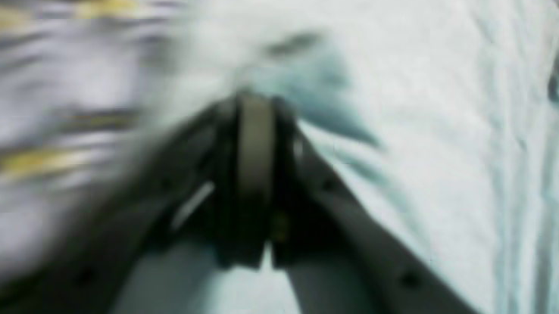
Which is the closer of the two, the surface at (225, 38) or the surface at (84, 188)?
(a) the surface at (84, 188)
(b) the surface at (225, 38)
(a) the surface at (84, 188)
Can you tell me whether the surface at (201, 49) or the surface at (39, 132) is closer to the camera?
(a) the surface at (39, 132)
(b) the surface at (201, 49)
(a) the surface at (39, 132)
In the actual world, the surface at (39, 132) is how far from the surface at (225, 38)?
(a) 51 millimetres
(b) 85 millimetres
(a) 51 millimetres
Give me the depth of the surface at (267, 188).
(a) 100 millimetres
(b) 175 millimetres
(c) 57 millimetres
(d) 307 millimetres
(a) 100 millimetres
